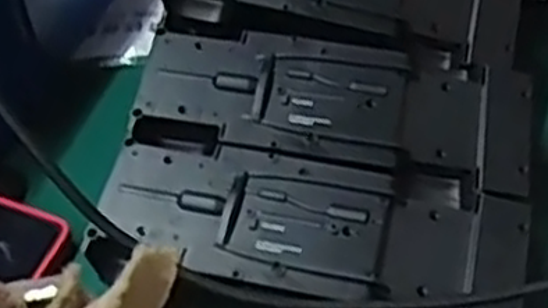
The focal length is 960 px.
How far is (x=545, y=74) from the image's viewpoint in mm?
569

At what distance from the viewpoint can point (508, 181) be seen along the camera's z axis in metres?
0.454

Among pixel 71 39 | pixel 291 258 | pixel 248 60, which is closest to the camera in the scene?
pixel 291 258

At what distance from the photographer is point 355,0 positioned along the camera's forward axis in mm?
499

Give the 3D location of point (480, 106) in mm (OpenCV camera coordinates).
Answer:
(104, -24, 477)

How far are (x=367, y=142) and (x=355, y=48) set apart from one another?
5.6cm

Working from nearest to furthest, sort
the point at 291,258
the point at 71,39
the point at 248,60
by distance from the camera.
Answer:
1. the point at 291,258
2. the point at 248,60
3. the point at 71,39

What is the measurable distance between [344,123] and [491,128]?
0.074m

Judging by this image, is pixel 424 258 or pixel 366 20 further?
pixel 366 20

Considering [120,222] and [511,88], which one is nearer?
[120,222]

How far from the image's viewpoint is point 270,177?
1.464 feet

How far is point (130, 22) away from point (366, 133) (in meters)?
0.252

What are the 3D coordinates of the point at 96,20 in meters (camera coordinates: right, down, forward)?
(-0.122, -0.092, 0.661)

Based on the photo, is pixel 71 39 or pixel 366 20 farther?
pixel 71 39

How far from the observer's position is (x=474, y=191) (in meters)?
0.455

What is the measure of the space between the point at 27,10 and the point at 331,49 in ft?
0.647

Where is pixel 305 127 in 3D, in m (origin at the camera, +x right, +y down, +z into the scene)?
(0.015, -0.013, 0.461)

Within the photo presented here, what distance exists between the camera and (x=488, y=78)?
0.484 metres

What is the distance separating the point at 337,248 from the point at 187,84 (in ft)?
0.374

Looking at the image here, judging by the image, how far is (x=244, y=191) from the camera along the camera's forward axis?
441 millimetres

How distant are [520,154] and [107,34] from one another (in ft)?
1.027

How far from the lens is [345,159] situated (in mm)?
453

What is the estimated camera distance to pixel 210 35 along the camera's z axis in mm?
508
